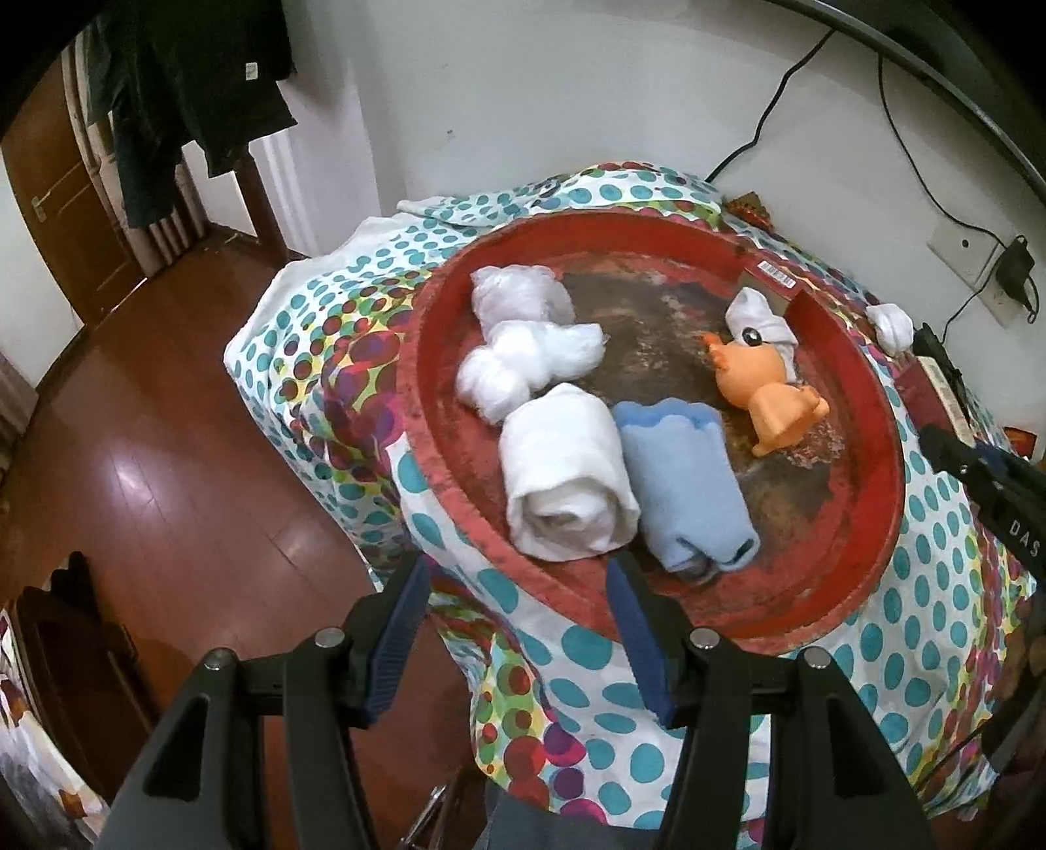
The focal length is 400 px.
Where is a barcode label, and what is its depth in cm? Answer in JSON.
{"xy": [779, 278], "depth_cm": 23.4}
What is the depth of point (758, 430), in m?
0.19
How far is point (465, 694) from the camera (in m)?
0.63
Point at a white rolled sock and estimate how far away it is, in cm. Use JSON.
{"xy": [761, 321], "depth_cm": 21.8}
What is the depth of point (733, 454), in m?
0.21
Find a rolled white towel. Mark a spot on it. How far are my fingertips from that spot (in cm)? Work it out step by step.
Where the fingertips would meet: pixel (515, 555), depth ≈ 13.1 cm
Rolled white towel: pixel (565, 477), depth ≈ 13.4 cm
Forward = object depth − fingertip depth = 13.4 − 13.1 = 0.3 cm
Right of the fingertips ≈ 1.7 cm
Down from the fingertips ≈ -2.6 cm
Distance = √(forward² + right² + down²) = √(0.3² + 1.7² + (-2.6)²) = 3.1 cm
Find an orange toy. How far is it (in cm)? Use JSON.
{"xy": [765, 393], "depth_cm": 18.8}
